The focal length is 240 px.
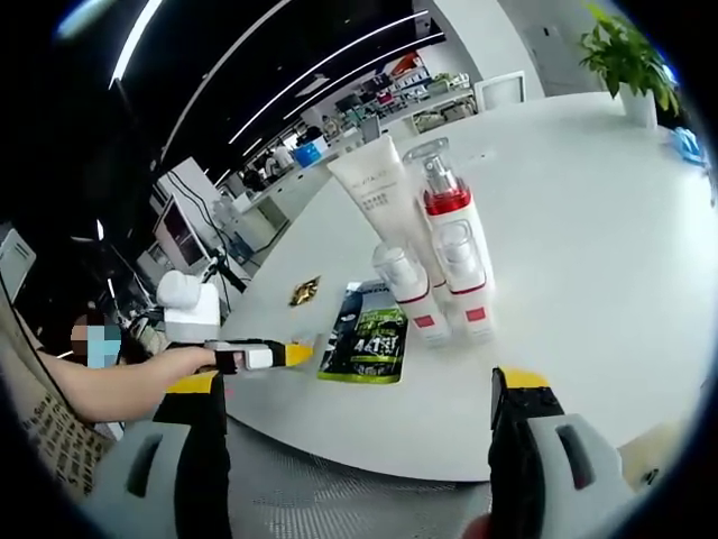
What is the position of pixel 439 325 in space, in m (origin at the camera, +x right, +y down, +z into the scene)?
(0.072, 0.049, 0.193)

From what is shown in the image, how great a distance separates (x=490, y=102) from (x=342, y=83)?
15.409 ft

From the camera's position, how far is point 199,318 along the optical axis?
197mm

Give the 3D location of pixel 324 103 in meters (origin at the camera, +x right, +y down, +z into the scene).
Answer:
(-0.727, -3.753, 4.390)

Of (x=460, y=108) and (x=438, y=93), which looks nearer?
(x=460, y=108)

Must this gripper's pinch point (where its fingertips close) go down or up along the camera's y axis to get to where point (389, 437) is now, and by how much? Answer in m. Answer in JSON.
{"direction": "down", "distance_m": 0.097}

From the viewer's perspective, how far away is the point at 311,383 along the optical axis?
0.885 feet

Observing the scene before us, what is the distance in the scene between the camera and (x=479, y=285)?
0.147m

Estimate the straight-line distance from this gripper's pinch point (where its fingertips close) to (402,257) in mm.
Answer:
74

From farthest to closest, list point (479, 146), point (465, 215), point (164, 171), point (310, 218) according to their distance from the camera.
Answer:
point (164, 171), point (310, 218), point (479, 146), point (465, 215)

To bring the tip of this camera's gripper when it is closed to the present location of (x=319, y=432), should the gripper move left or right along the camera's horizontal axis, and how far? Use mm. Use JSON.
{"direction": "left", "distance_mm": 52}

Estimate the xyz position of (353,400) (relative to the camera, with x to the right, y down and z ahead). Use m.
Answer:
(-0.003, 0.140, 0.223)

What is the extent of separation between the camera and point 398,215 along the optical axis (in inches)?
7.65

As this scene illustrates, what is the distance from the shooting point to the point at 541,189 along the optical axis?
0.279 m

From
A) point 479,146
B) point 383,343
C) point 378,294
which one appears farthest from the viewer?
point 479,146

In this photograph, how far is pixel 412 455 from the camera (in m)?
0.149

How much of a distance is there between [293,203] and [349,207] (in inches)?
98.95

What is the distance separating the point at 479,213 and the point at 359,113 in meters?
5.008

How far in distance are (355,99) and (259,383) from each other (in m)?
5.393

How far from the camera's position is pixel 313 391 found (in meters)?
0.259

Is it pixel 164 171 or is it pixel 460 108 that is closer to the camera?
pixel 460 108

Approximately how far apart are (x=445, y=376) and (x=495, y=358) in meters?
0.049

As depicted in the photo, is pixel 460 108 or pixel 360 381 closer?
pixel 360 381

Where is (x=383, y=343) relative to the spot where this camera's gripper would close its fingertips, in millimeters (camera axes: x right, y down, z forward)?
(19, 29, 130)

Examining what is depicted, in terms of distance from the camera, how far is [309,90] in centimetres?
406.9

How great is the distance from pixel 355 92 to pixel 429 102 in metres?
2.799

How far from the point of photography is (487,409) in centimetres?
14.6
